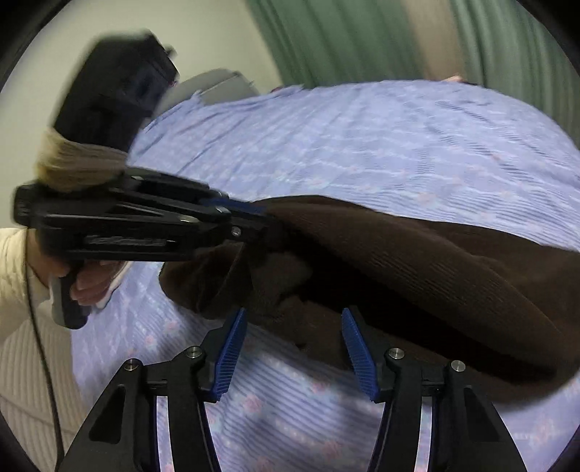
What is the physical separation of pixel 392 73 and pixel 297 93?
957mm

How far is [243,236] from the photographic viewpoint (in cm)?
11.0

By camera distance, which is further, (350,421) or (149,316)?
(149,316)

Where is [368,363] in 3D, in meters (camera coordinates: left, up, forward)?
(-0.026, -0.039, 0.068)

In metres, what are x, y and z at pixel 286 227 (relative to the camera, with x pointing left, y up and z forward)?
(0.004, 0.013, 0.128)

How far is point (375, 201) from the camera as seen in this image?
0.28 meters

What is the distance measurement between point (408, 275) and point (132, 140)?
17.8cm

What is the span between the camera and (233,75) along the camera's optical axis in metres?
1.27

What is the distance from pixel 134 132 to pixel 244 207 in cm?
8.9

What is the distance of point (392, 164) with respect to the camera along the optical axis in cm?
31.4

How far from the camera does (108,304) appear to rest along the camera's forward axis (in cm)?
39.0

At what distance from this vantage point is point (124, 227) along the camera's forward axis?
72mm

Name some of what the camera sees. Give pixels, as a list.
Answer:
- cream ribbed-knit sleeve (22, 349)
- thin dark cable (45, 367)

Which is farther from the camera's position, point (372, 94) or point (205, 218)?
point (372, 94)

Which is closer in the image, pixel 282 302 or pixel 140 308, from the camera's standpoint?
pixel 282 302

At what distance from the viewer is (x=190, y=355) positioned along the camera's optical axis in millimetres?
67

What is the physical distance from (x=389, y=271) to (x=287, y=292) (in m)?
0.07

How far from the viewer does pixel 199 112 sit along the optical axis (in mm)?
883
